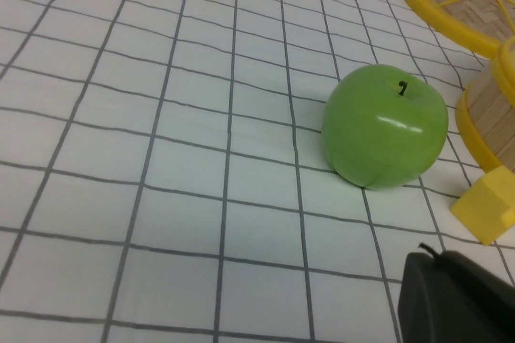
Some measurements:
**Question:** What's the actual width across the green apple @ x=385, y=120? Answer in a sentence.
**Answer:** The width across the green apple @ x=385, y=120 works out to 74 millimetres.

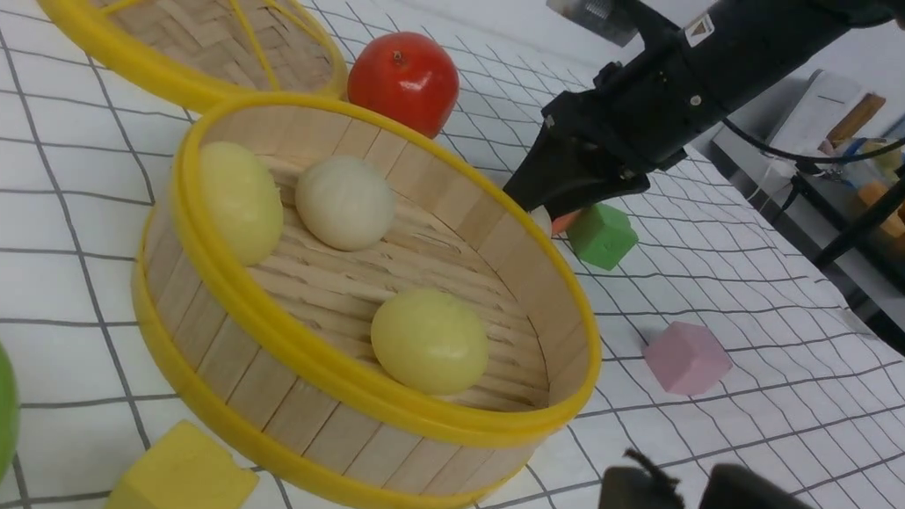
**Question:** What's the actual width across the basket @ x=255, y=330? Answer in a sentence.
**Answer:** The width across the basket @ x=255, y=330 works out to 190 millimetres.

